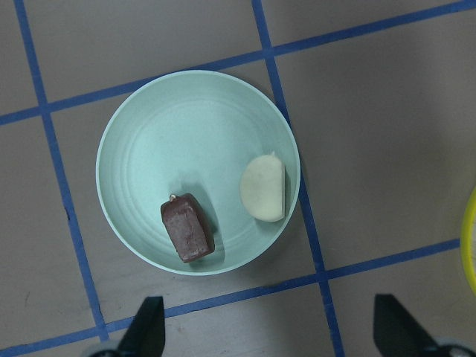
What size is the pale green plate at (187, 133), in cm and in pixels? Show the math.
Actual size ≈ 20.0 cm
Opposite edges: (198, 71), (198, 274)
Apparent size = 274 - 71 = 203 px
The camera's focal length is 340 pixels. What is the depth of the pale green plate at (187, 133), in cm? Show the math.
Depth = focal length · actual size / apparent size = 340 · 20.0 / 203 = 33.5 cm
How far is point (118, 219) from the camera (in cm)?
34.6
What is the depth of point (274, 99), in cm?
35.8
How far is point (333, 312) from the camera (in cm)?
36.5
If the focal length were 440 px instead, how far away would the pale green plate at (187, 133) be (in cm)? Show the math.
Depth = focal length · actual size / apparent size = 440 · 20.0 / 203 = 43.3 cm
